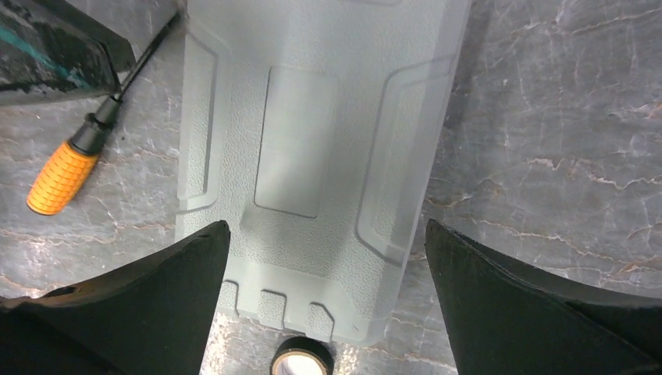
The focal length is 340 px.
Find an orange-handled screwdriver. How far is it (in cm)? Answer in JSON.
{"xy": [62, 176], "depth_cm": 21.1}
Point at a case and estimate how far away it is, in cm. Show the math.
Position in the image: (325, 233)
Endpoints: (179, 160), (429, 173)
Span in the image = √((429 − 179)² + (173 − 160)²) = 250 px
True span ≈ 11.8 cm
Depth = focal length × true span ÷ span in the image = 340 × 11.8 ÷ 250 = 16.0 cm
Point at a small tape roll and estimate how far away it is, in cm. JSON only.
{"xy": [303, 361], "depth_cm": 22.0}
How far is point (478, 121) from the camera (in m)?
0.179
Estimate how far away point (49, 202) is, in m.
0.217
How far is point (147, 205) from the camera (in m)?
0.227
